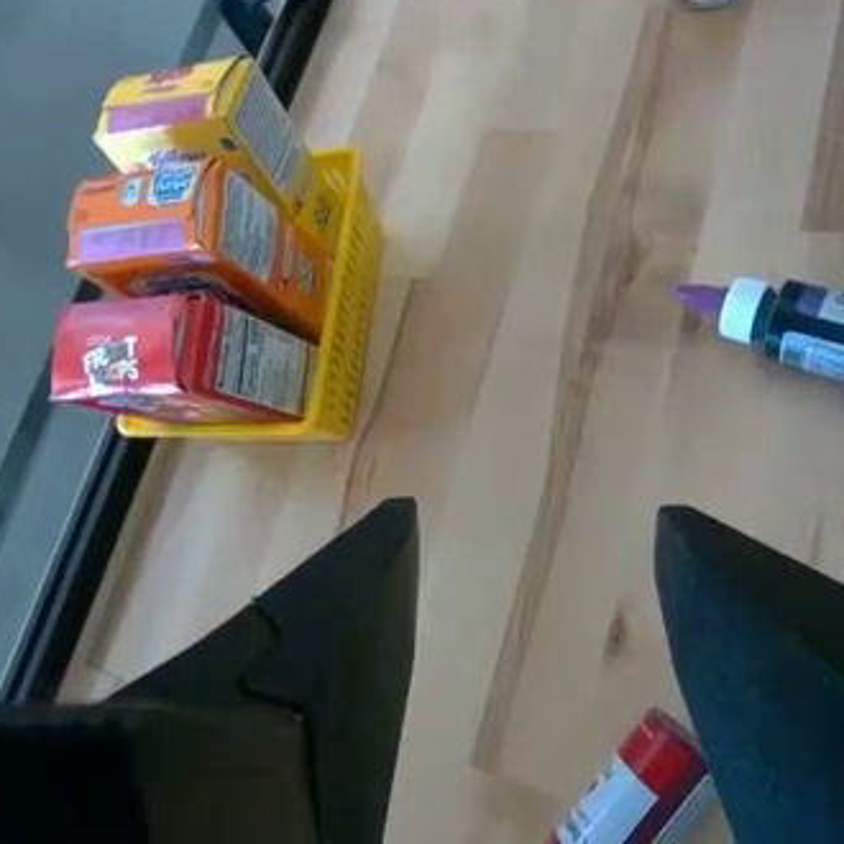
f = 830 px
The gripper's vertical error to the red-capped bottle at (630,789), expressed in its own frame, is 18 centimetres down.
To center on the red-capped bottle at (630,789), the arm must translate right.
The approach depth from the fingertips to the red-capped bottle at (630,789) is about 13 centimetres.
